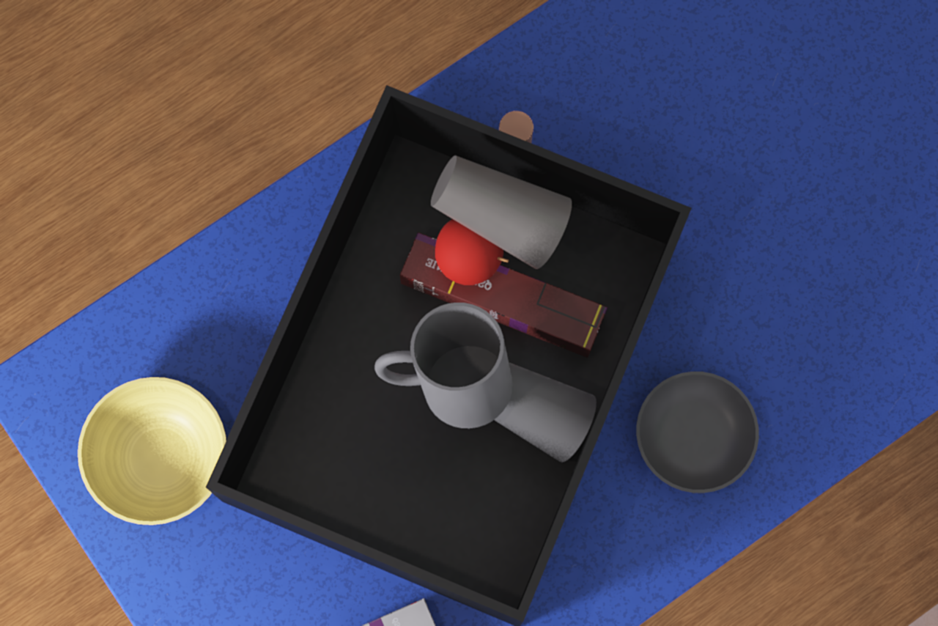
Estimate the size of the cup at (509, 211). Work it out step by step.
Physical size: about 12.0 cm
Edge pixels: (439, 177), (561, 237)
Apparent size = sqrt((561 - 439)^2 + (237 - 177)^2) = 136 px
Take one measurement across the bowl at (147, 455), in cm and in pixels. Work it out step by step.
Physical size: about 13.5 cm
Edge pixels: (130, 521), (169, 379)
Apparent size = sqrt((169 - 130)^2 + (521 - 379)^2) = 147 px
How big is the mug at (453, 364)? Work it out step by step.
Physical size: about 9.5 cm
Edge pixels: (428, 402), (489, 314)
Apparent size = sqrt((489 - 428)^2 + (402 - 314)^2) = 107 px
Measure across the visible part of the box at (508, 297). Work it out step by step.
Physical size: about 19.2 cm
Edge pixels: (407, 257), (597, 332)
Apparent size = sqrt((597 - 407)^2 + (332 - 257)^2) = 204 px
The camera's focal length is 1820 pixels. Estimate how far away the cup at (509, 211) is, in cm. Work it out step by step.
Depth = focal length * physical size / apparent size = 1820 * 12.0 / 136 = 160.6 cm
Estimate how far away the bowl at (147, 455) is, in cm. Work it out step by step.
Depth = focal length * physical size / apparent size = 1820 * 13.5 / 147 = 167.1 cm
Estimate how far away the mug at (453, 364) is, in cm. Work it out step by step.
Depth = focal length * physical size / apparent size = 1820 * 9.5 / 107 = 161.6 cm
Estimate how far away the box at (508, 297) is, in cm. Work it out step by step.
Depth = focal length * physical size / apparent size = 1820 * 19.2 / 204 = 171.3 cm
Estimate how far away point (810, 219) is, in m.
1.769
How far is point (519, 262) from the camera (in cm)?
175.5
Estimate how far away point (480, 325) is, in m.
1.589
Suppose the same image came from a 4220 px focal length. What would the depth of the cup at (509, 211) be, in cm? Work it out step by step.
Depth = focal length * physical size / apparent size = 4220 * 12.0 / 136 = 372.4 cm
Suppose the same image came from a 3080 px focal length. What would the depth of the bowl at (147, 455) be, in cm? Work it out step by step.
Depth = focal length * physical size / apparent size = 3080 * 13.5 / 147 = 282.9 cm
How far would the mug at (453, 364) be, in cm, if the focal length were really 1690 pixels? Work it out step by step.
Depth = focal length * physical size / apparent size = 1690 * 9.5 / 107 = 150.0 cm
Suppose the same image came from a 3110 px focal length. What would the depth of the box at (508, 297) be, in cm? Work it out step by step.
Depth = focal length * physical size / apparent size = 3110 * 19.2 / 204 = 292.7 cm
